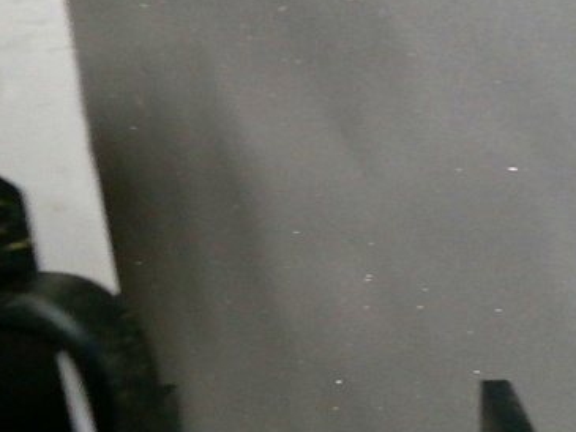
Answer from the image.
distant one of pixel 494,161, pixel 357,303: pixel 357,303
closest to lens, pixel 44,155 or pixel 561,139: pixel 44,155
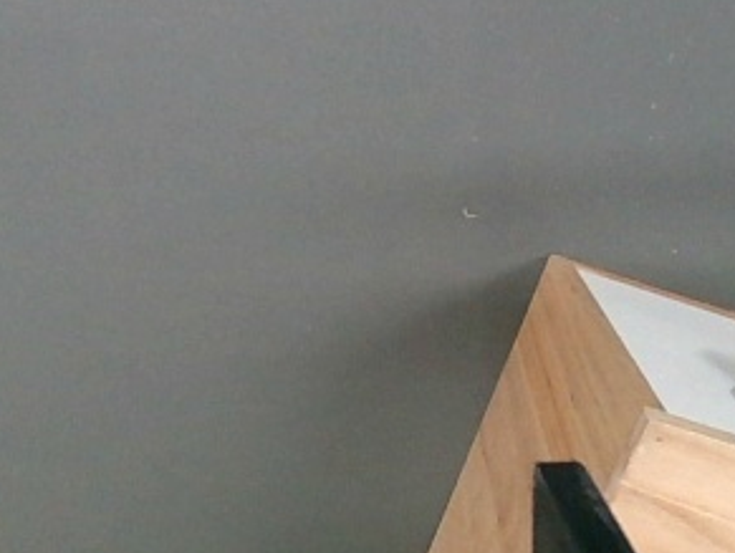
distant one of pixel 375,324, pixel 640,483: pixel 375,324
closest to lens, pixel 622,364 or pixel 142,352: pixel 622,364
